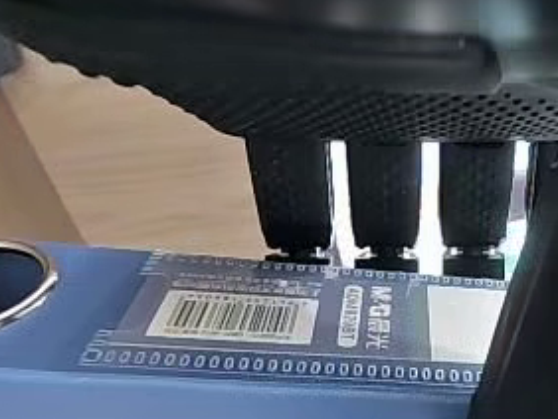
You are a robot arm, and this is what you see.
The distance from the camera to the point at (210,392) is 10.9 cm.
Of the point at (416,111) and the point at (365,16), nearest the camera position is the point at (365,16).
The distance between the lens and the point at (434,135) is 10.8 cm.
